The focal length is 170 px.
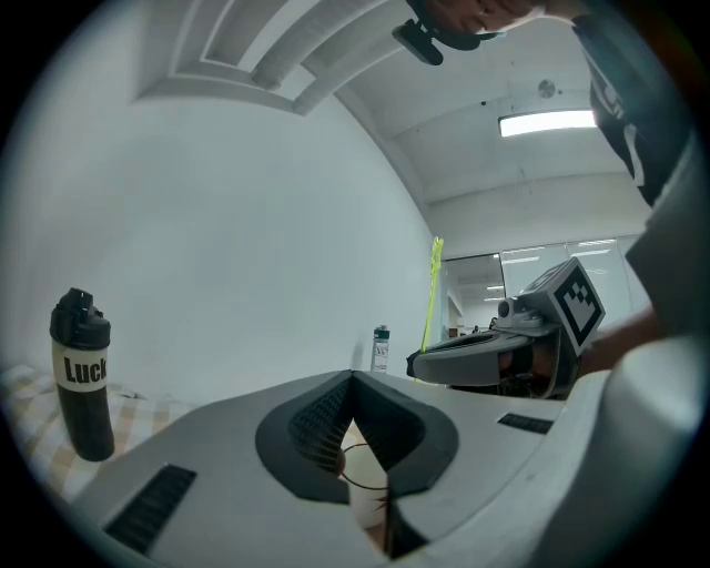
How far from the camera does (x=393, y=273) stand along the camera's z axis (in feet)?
3.554

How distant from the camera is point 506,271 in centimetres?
195.2

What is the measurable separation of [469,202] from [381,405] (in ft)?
10.951

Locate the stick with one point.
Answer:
[433,293]

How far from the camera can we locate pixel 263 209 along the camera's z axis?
0.442 metres

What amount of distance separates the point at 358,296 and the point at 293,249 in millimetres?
371

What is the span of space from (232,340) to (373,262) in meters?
0.725

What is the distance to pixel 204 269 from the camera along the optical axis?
12.44 inches

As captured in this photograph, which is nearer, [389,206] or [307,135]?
[307,135]

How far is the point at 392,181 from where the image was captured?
4.212ft

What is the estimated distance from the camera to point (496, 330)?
0.155 m

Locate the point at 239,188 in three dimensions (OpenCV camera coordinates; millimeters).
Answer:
(-329, -272, 383)

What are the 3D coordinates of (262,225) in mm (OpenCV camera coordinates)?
(-269, -168, 438)

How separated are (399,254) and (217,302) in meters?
1.124

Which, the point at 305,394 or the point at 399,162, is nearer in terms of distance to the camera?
the point at 305,394

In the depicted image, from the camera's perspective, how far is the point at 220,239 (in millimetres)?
347

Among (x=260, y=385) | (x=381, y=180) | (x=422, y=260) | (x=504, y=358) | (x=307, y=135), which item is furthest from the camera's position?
(x=422, y=260)

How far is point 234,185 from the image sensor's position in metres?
0.372
